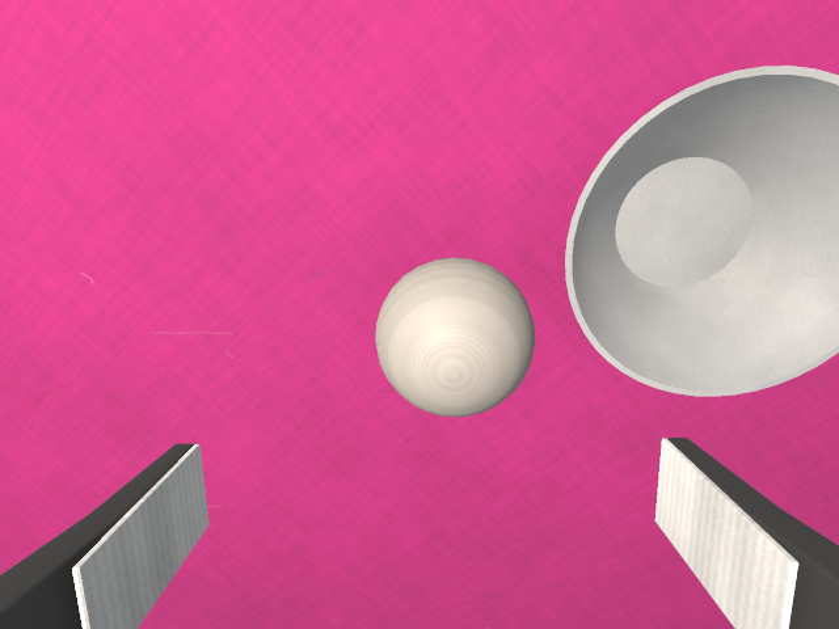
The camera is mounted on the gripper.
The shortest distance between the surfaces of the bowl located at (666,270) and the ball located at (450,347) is 0.017 meters.
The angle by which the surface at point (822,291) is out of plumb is 31°.
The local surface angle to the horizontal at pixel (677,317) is 56°.
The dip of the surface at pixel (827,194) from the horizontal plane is 58°.
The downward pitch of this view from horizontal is 68°.
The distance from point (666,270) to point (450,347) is 0.105 meters.
